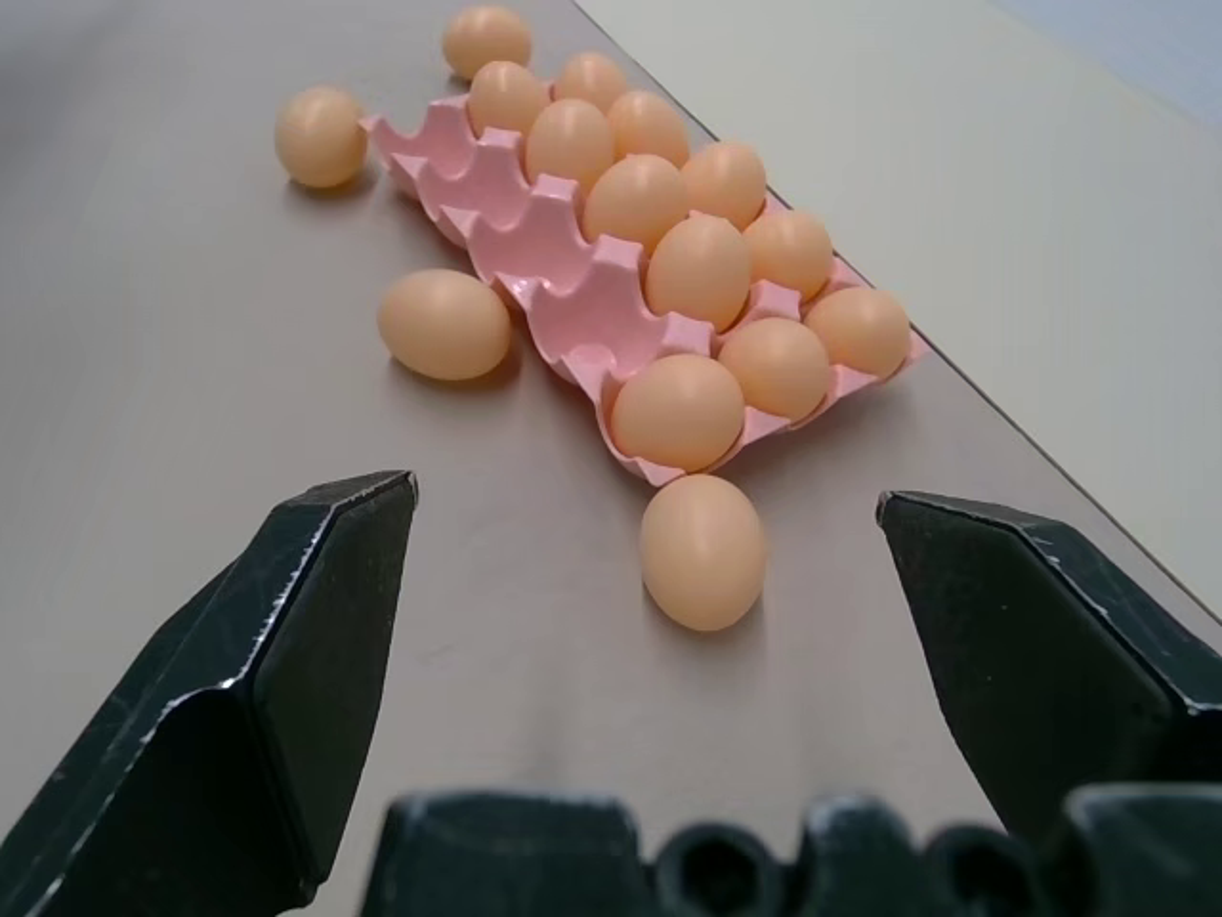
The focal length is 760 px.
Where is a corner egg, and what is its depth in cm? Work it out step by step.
Position in the image: (703, 551)
Edges: (703, 474), (703, 631)
Span in the image = 631 - 474 = 157 px
True span ~ 4.7 cm
Distance = focal length * true span / span in the image = 760 * 4.7 / 157 = 22.8 cm
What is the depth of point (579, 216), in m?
0.31
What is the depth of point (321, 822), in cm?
6.7
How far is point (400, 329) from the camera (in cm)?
26.3
